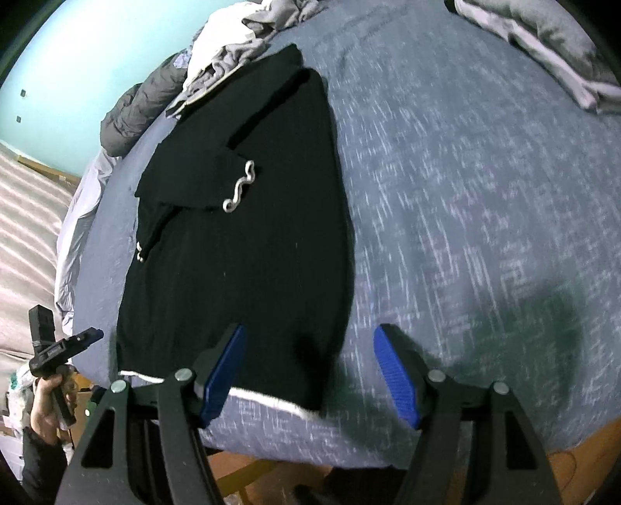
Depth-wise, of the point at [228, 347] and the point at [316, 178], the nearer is the point at [228, 347].
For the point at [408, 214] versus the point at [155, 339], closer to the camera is the point at [408, 214].
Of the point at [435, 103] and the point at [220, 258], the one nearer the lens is the point at [435, 103].
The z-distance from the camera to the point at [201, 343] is 0.201 metres.
